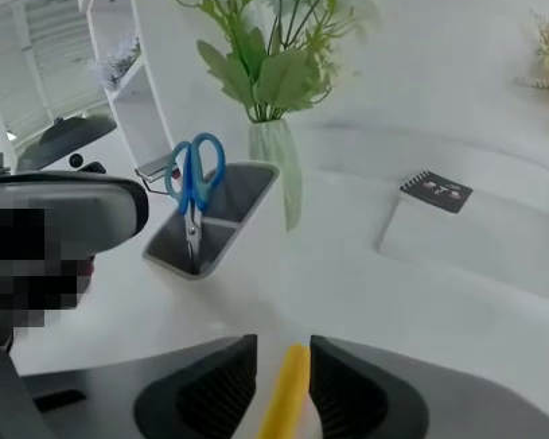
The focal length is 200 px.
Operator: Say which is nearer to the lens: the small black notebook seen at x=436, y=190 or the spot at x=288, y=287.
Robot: spot at x=288, y=287
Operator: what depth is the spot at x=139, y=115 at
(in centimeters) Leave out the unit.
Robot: 43.5
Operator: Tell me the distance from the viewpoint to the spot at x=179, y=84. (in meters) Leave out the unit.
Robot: 0.262
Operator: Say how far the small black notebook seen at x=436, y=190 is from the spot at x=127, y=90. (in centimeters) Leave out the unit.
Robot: 57.5
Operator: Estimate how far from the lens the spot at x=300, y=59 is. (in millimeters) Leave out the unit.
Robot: 133
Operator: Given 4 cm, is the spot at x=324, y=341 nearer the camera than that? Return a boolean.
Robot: false
